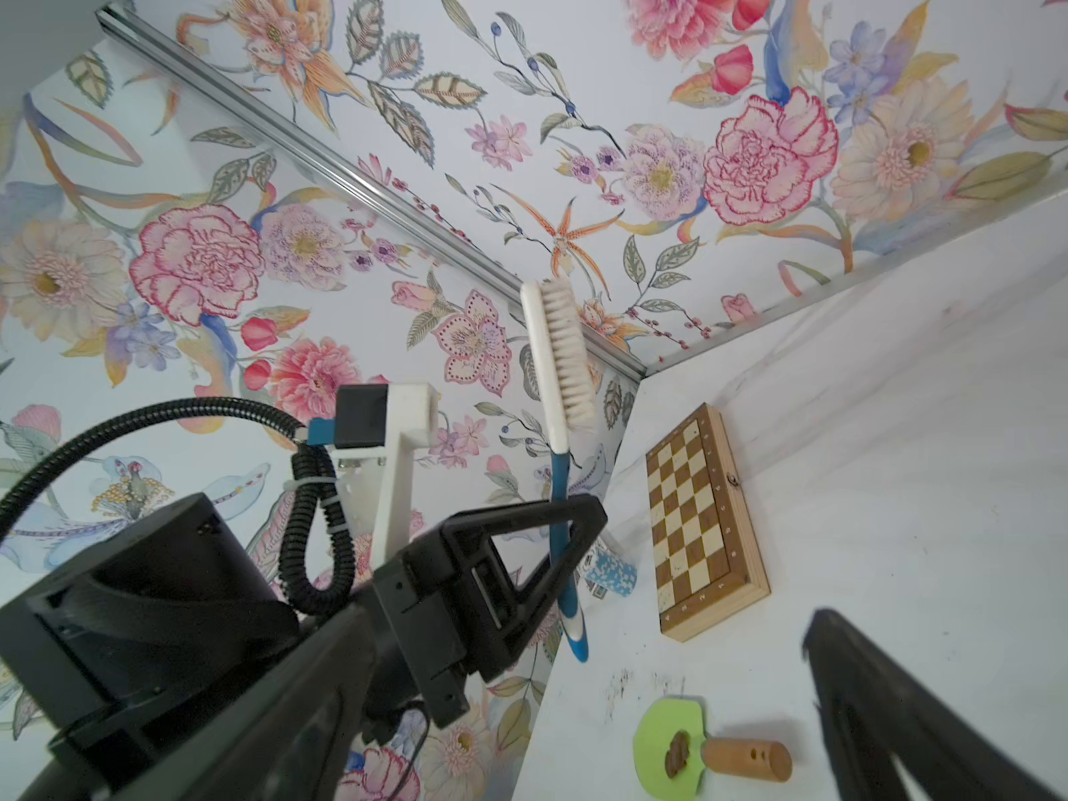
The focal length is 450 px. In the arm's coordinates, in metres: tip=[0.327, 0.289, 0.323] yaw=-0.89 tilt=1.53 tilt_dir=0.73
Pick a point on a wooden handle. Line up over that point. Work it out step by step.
Wooden handle: at (738, 757)
Where the gripper would land: below the picture
Offset right in the picture ≈ -0.184 m
Offset up in the picture ≈ 0.107 m
Picture right, in the arm's axes = (cos(yaw), sin(yaw)) = (cos(-0.89), sin(-0.89)) = (0.629, -0.777)
Picture up, in the arm's axes = (-sin(yaw), cos(yaw)) = (0.777, 0.629)
Move = offset right · picture right + offset up · picture up = -0.184 · (0.629, -0.777) + 0.107 · (0.777, 0.629) = (-0.033, 0.210) m
Target = tip + move = (0.327, 0.289) + (-0.033, 0.210) = (0.294, 0.499) m
Distance to move = √((-0.033)² + 0.210²) = 0.213 m
Already lined up (within 0.02 m)? 0.213 ≥ 0.02, so no
